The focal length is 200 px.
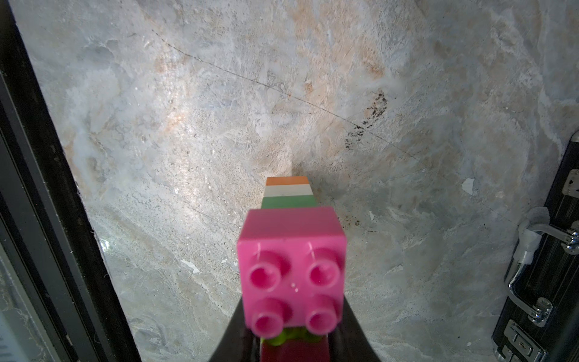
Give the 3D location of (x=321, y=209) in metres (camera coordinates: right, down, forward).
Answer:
(0.010, 0.010, 0.073)

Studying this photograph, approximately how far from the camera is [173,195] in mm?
199

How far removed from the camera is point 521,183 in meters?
0.231

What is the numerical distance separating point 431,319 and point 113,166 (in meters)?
0.417

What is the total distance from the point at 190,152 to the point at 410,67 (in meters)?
0.214

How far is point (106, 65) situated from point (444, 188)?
0.336m

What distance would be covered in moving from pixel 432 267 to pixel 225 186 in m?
0.265

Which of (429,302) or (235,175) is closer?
(235,175)

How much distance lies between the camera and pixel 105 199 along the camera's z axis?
0.638 feet

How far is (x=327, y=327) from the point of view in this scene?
6.0 centimetres

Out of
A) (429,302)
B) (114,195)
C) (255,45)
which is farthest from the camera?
(429,302)

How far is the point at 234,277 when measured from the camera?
0.233 m

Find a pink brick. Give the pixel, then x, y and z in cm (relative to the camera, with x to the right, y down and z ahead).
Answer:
(292,266), at (0.0, 2.4, 5.8)

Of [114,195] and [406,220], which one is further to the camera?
[406,220]

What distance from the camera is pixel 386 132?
0.200m

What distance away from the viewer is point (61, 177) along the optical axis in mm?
186

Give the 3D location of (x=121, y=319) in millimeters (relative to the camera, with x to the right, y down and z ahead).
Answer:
(-205, 155, 241)

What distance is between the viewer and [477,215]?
238 millimetres
